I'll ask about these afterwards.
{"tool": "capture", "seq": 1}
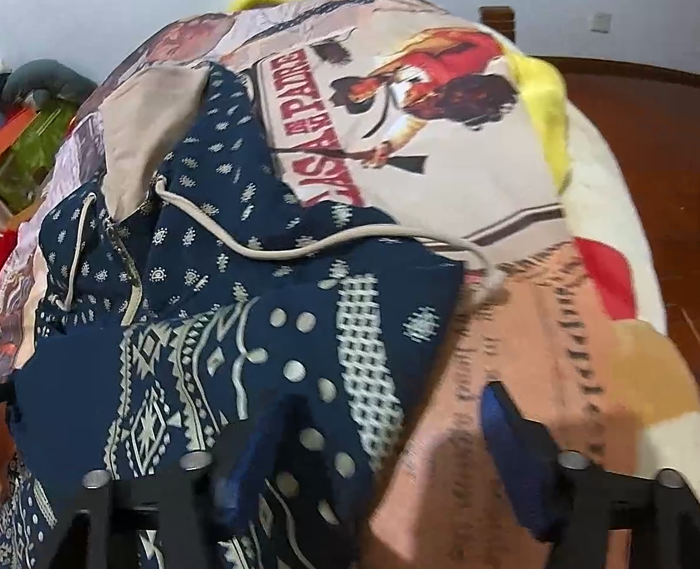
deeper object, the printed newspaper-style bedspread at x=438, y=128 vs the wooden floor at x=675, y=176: the wooden floor
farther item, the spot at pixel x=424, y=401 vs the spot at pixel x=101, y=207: the spot at pixel x=101, y=207
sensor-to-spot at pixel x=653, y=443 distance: 3.8 inches
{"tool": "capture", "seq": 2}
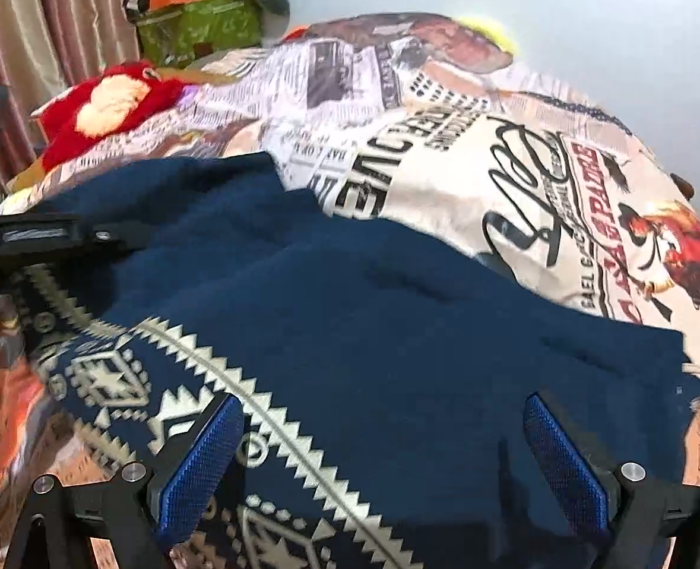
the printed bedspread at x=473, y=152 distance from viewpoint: 11.8 inches
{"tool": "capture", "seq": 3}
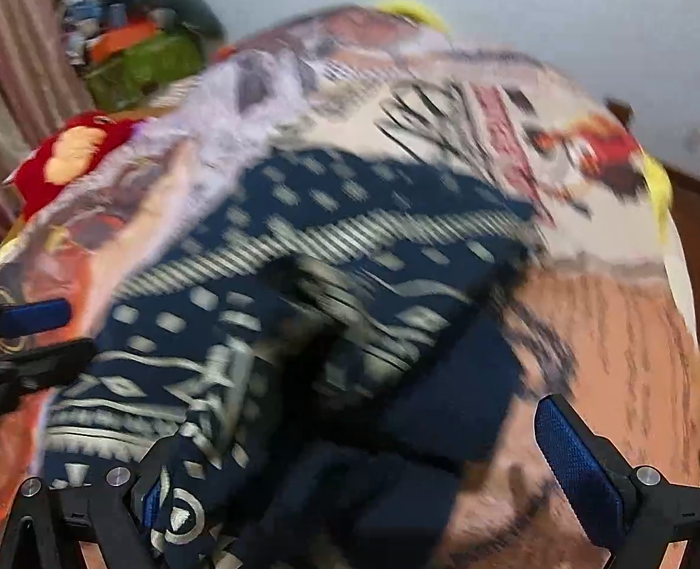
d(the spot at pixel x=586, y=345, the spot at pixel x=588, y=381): 0.9 inches
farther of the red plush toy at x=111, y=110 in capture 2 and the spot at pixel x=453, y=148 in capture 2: the red plush toy at x=111, y=110 in capture 2
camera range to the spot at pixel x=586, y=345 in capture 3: 7.2 inches
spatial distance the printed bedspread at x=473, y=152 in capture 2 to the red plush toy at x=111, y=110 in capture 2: 22.3 inches
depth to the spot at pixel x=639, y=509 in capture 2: 1.7 inches
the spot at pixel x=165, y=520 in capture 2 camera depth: 2.2 inches
